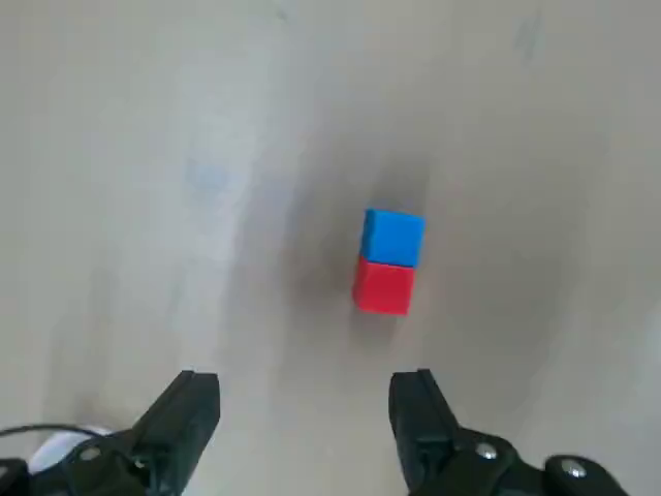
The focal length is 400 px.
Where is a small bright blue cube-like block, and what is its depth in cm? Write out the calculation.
Location: (390, 233)
Opposite edges: (363, 234), (422, 242)
Apparent size = sqrt((422 - 363)^2 + (242 - 234)^2) = 60 px
Physical size: about 4.1 cm
Distance = focal length * physical size / apparent size = 400 * 4.1 / 60 = 27.3 cm
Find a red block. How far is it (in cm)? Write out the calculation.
Location: (382, 286)
Opposite edges: (377, 312), (387, 265)
Apparent size = sqrt((387 - 377)^2 + (312 - 265)^2) = 48 px
Physical size: about 3.3 cm
Distance = focal length * physical size / apparent size = 400 * 3.3 / 48 = 27.5 cm
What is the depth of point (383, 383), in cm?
32.8
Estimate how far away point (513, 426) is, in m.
0.348
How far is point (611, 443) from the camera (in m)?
0.362
